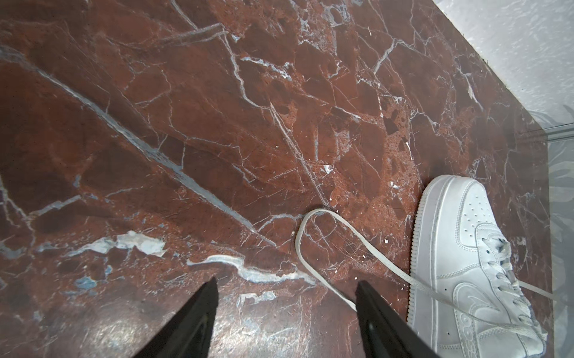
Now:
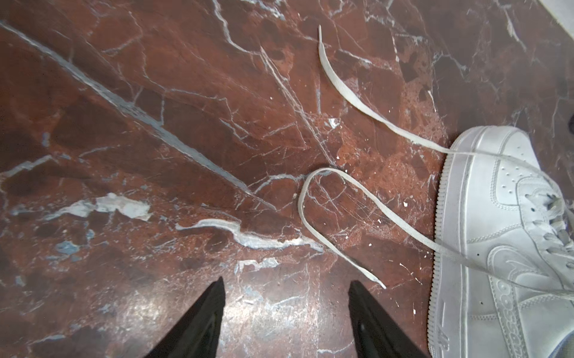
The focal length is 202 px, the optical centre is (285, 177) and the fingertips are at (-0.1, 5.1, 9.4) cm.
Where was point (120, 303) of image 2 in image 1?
[130, 337]
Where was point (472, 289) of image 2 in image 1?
[440, 321]
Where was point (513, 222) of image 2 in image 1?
[473, 262]
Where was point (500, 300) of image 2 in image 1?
[462, 331]
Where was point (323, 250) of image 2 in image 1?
[315, 284]
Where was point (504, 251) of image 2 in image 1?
[466, 288]
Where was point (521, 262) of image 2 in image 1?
[479, 297]
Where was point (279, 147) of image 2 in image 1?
[281, 190]
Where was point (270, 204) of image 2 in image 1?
[271, 241]
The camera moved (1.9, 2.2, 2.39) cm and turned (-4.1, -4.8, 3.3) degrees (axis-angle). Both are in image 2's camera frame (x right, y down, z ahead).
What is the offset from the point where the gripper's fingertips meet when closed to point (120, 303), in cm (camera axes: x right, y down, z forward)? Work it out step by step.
Same point in image 1: (130, 337)
Lens distortion: small
Corrected for the turn = (130, 337) rotated by (4.1, 4.8, -3.3) degrees = (170, 314)
Shift in x = 170 - 120 = 50 px
Pixels from centre = 170 - 285 = -115 px
Depth = (focal length * move right - pixels from centre * move ahead) / shift = (202 * 1.9 - (-115) * 2.39) / 50 = (383.8 - (-274.85)) / 50 = 658.65 / 50 = 13.2 cm
Right of the camera ~ -10.8 cm
Down from the camera ~ 7.7 cm
From the fingertips = (right, down, depth) - fingertips = (-10.8, 7.7, 13.2) - (-0.1, 5.1, 9.4) = (-10.7, 2.6, 3.8) cm
Between the fingers? no
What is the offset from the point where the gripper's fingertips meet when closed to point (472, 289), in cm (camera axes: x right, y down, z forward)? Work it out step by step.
Same point in image 1: (440, 321)
Lens distortion: small, but non-square pixels can throw off triangulation
Estimated depth ~ 20.4 cm
Right of the camera ~ 18.9 cm
Down from the camera ~ 10.6 cm
From the fingertips = (right, down, depth) - fingertips = (18.9, 10.6, 20.4) - (-0.1, 5.1, 9.4) = (19.0, 5.5, 11.0) cm
Between the fingers? no
